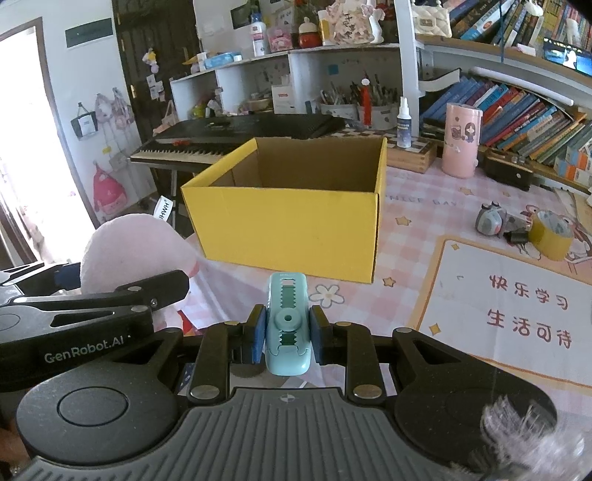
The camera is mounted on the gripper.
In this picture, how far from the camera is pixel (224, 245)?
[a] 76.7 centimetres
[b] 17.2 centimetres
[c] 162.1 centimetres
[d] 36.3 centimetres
[d]
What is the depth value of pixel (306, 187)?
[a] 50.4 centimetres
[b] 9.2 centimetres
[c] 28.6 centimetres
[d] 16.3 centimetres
[a]
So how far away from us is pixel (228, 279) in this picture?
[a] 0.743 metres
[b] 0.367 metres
[b]
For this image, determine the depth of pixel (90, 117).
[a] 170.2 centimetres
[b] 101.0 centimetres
[a]
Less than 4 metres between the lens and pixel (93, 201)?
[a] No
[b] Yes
[b]
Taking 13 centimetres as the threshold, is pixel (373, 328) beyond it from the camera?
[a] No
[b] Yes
[b]
